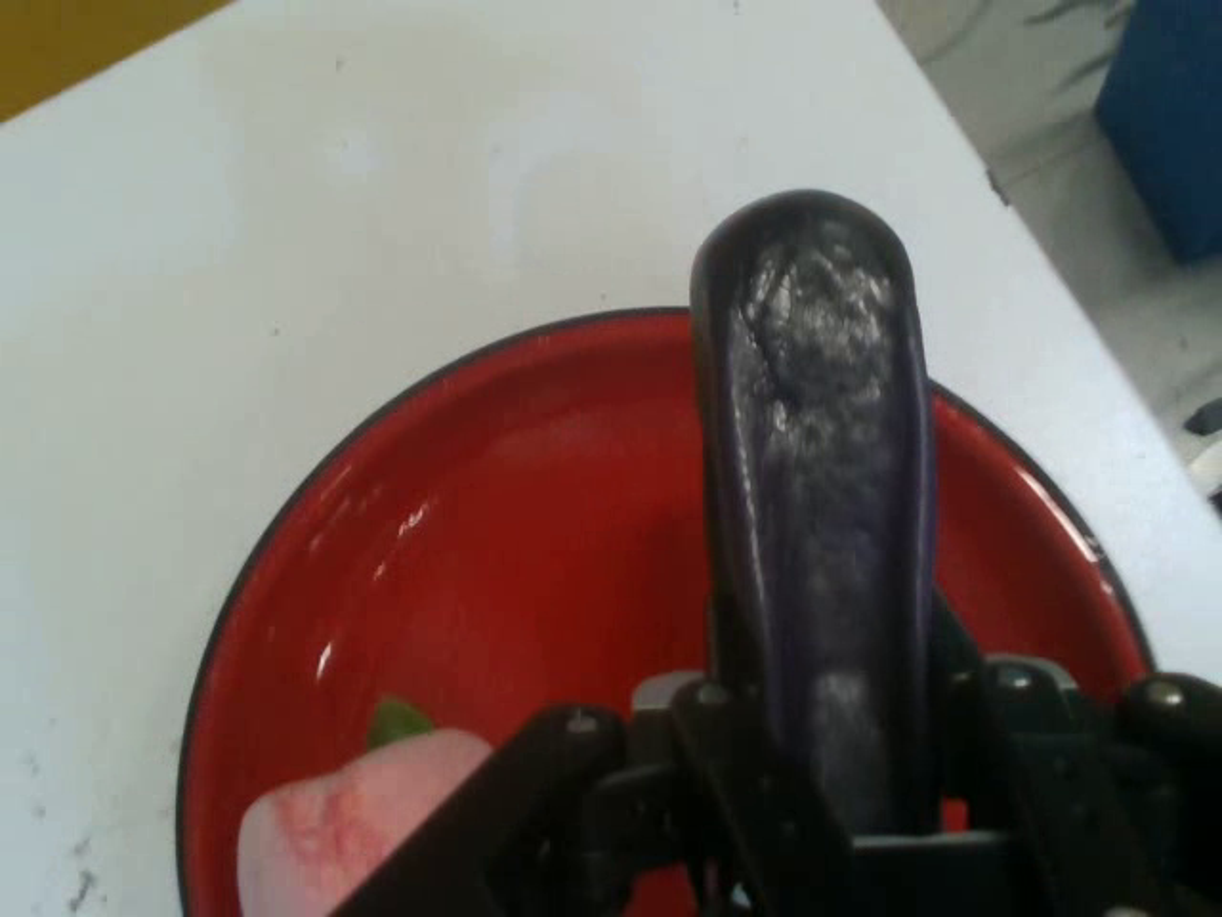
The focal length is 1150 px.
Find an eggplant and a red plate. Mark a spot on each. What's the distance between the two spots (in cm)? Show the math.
Eggplant: pixel (821, 480), depth ~ 16.4 cm
Red plate: pixel (499, 554), depth ~ 33.3 cm
Offset in the image plane ~ 6.7 cm
Depth offset = 33.3 - 16.4 = 16.9 cm
Total distance = sqrt(offset in the image plane**2 + depth offset**2) = sqrt(6.7**2 + 16.9**2) = 18.2 cm
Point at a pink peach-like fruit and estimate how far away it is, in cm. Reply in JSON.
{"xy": [354, 831], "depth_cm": 26.0}
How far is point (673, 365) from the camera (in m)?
0.322
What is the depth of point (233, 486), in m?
0.356
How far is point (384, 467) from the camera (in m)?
0.322
